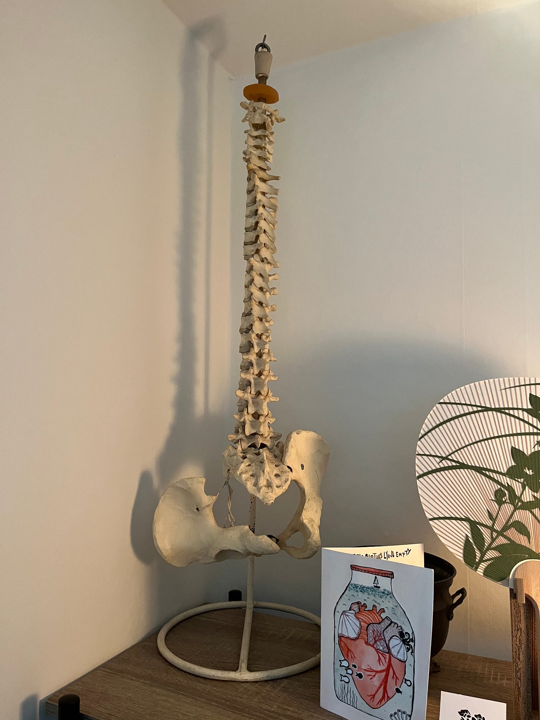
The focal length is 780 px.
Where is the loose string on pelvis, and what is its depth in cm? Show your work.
Location: (228, 504)
Edges: (227, 476), (229, 526)
Span in pixels = √((229 - 227)² + (526 - 476)²) = 50 px
Real span ≈ 7.3 cm
Distance = focal length · real span / span in pixels = 780 · 7.3 / 50 = 113.9 cm
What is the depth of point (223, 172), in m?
1.422
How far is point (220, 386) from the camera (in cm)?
140.0
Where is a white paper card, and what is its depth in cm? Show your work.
Location: (390, 553)
Edges: (332, 549), (423, 555)
Span in pixels = √((423 - 332)² + (555 - 549)²) = 91 px
Real span ≈ 12.3 cm
Distance = focal length · real span / span in pixels = 780 · 12.3 / 91 = 105.4 cm
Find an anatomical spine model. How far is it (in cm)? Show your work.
Location: (253, 394)
Edges: (222, 675), (266, 49)
Span in pixels = √((266 - 222)² + (675 - 49)²) = 628 px
Real span ≈ 89.0 cm
Distance = focal length · real span / span in pixels = 780 · 89.0 / 628 = 110.5 cm
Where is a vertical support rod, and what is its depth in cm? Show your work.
Location: (248, 596)
Edges: (244, 670), (254, 497)
Span in pixels = √((254 - 244)² + (670 - 497)²) = 173 px
Real span ≈ 24.8 cm
Distance = focal length · real span / span in pixels = 780 · 24.8 / 173 = 111.8 cm
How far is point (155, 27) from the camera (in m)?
1.235
